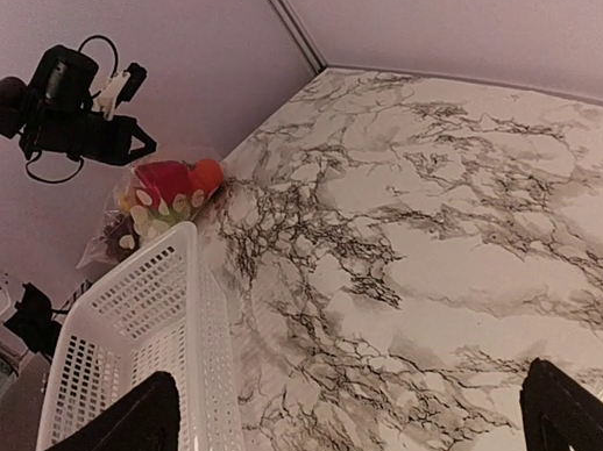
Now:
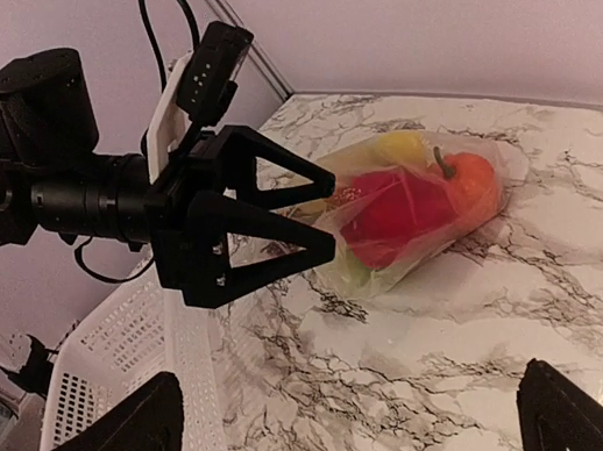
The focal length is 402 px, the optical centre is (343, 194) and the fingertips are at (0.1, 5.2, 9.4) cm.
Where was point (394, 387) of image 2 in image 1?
[425, 378]
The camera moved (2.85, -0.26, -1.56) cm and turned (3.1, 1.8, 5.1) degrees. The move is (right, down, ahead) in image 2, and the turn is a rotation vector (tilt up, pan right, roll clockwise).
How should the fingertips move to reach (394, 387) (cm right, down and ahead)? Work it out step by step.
Same point in image 1: (425, 378)
Lens distortion: too large to triangulate
Estimated depth ≈ 30.4 cm
Right of the camera ≈ 4.1 cm
Down from the camera ≈ 16.0 cm
Offset = (right, down, depth) - fingertips = (4.1, 16.0, 30.4) - (0.1, 5.2, 9.4) = (4.0, 10.8, 21.0) cm
If I closed now, would that point be between the fingertips? no
